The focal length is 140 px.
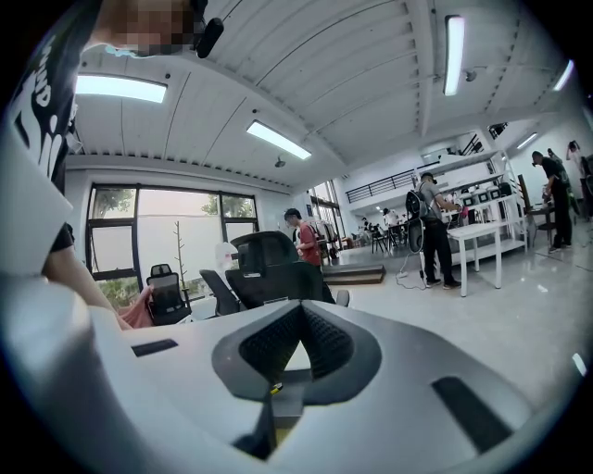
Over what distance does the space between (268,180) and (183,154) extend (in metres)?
2.129

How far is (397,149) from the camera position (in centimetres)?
245.6

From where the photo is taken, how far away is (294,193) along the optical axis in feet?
14.201

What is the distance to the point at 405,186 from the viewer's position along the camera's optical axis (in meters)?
3.777

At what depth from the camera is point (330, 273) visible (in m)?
3.507

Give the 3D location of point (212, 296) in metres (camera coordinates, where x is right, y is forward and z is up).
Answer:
(-1.600, 2.237, -1.170)

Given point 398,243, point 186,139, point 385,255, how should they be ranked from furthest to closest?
point 398,243 > point 385,255 > point 186,139

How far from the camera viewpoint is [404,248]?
3.436 m

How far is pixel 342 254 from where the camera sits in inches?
179.30

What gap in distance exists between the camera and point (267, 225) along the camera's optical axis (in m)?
3.500

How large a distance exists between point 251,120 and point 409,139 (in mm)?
3170

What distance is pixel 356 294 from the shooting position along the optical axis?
2.273m

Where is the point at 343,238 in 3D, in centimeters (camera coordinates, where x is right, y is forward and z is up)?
(158.6, 486.1, -16.1)

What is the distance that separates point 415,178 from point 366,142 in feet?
4.223

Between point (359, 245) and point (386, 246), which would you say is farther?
point (359, 245)

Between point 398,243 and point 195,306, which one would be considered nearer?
point 195,306

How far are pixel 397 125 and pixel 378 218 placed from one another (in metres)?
2.996

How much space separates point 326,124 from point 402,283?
303.8 cm

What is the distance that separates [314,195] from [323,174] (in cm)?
129.3

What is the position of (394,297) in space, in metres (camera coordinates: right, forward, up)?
(1.412, 1.736, -0.946)

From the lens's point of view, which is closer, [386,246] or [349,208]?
[386,246]

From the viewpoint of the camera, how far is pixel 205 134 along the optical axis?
165.9 centimetres

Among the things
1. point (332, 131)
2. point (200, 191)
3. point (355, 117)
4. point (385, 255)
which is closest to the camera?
point (355, 117)
